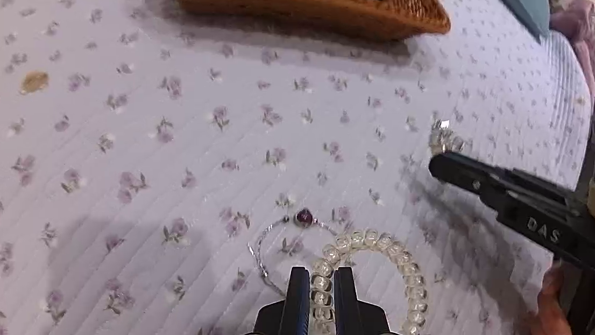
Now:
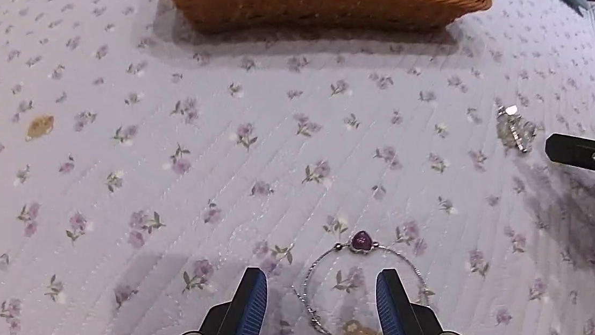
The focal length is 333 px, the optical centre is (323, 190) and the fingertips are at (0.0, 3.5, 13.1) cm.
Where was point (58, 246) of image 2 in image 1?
[53, 197]
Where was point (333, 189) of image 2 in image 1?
[287, 172]
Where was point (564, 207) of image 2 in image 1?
[476, 214]
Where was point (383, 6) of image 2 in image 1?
[352, 16]
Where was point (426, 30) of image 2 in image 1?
[385, 41]
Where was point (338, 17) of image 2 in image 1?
[311, 18]
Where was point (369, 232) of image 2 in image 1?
[311, 211]
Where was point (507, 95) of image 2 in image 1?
[444, 110]
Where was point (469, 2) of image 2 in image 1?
[430, 26]
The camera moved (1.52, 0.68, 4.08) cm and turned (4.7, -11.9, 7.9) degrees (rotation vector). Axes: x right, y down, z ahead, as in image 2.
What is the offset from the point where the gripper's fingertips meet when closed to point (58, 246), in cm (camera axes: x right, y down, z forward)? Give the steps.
In image 1: (53, 197)
Lens distortion: noticeable, but triangulation still works here
Corrected for the turn = (53, 197) rotated by (-4.7, 11.9, -7.9) degrees = (155, 250)
Shift in x = 155 - 58 = 97 px
Pixels from centre = 155 - 323 = -168 px
Depth = (focal length · move right - pixels from centre · move ahead) / shift = (333 · 1.52 - (-168) · 4.08) / 97 = (506.16 - (-685.44)) / 97 = 1191.6 / 97 = 12.3 cm
Right of the camera ≈ -13.0 cm
Down from the camera ≈ 2.7 cm
Offset = (right, down, depth) - fingertips = (-13.0, 2.7, 12.3) - (0.0, 3.5, 13.1) = (-13.0, -0.8, -0.8) cm
If I closed now, would that point be between the fingertips? no
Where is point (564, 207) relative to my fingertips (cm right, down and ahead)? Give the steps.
In image 1: (476, 214)
Lens distortion: too large to triangulate
Estimated depth ≈ 20.1 cm
Right of the camera ≈ 18.0 cm
Down from the camera ≈ 1.3 cm
Offset = (right, down, depth) - fingertips = (18.0, 1.3, 20.1) - (0.0, 3.5, 13.1) = (18.0, -2.2, 7.0) cm
If I closed now, would that point be between the fingertips? no
